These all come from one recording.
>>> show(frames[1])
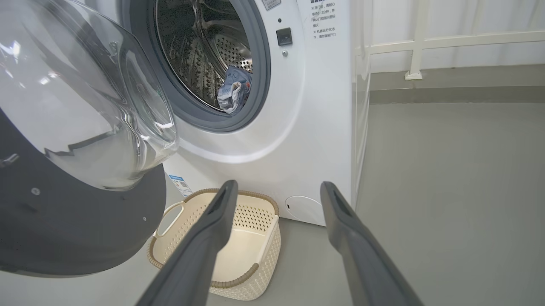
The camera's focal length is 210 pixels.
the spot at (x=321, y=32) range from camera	26.8 centimeters
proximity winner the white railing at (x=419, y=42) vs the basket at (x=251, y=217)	the basket
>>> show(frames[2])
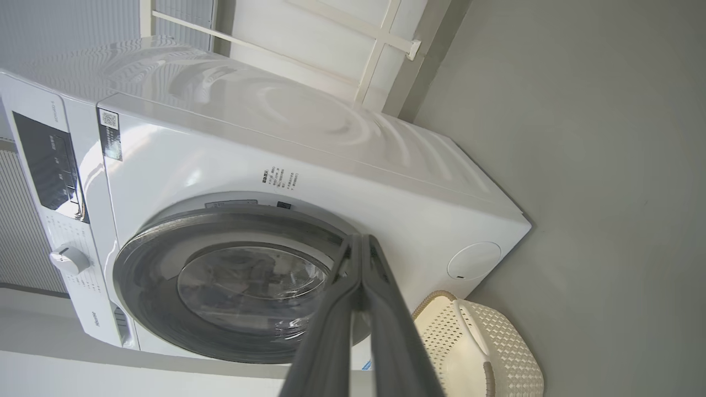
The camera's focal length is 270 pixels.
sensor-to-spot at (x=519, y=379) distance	34.2 centimeters
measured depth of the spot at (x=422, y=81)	101.4 centimeters
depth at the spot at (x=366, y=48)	106.8 centimeters
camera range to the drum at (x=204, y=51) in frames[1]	67.4 centimeters
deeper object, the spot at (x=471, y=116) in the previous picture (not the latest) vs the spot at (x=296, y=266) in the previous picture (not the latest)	the spot at (x=471, y=116) in the previous picture (not the latest)
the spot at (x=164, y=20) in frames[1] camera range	49.8 centimeters
